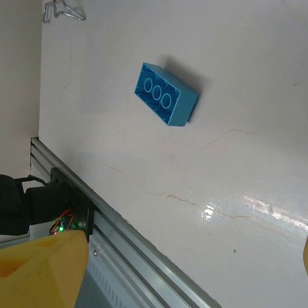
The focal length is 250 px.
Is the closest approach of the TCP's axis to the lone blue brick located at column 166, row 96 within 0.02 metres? no
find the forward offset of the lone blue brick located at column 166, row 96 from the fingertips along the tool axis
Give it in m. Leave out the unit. 0.146
